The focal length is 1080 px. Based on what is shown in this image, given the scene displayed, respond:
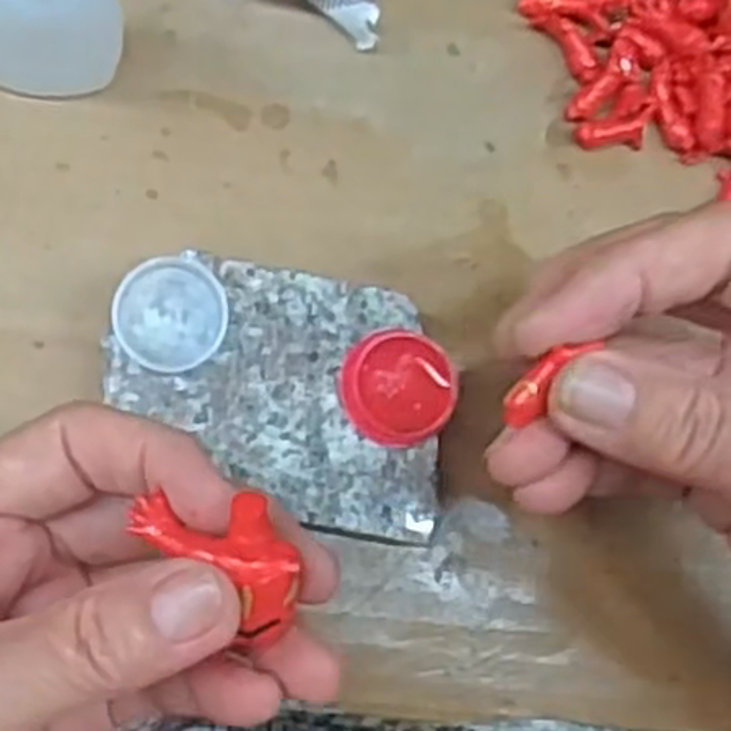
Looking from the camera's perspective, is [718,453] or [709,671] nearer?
[718,453]

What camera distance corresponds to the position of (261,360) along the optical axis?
0.863ft

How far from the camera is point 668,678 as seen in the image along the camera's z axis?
29.6cm

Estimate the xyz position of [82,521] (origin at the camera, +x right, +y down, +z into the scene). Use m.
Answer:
(-0.061, 0.033, 0.224)

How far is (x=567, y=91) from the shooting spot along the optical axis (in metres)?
0.31

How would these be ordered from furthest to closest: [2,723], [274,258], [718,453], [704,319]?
[274,258], [704,319], [718,453], [2,723]

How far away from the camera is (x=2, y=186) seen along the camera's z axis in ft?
0.90

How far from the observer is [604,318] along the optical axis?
0.733 ft

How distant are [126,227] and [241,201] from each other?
31 mm

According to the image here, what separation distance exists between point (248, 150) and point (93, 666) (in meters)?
0.15

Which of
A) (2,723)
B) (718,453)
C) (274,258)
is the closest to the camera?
(2,723)

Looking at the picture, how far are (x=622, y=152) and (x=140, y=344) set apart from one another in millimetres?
143

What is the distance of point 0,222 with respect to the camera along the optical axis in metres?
0.27

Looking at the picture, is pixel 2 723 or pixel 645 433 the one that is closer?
pixel 2 723

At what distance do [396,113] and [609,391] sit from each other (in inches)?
4.49

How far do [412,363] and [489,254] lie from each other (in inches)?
1.90

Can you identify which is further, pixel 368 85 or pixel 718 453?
pixel 368 85

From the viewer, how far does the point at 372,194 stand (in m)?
0.30

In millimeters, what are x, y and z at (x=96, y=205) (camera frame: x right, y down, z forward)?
(-70, -41, 277)

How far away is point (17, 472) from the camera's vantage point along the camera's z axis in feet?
0.68

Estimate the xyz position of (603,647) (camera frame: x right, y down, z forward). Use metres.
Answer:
(0.061, 0.074, 0.293)

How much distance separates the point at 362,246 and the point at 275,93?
1.85 inches

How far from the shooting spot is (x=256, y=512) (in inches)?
7.62
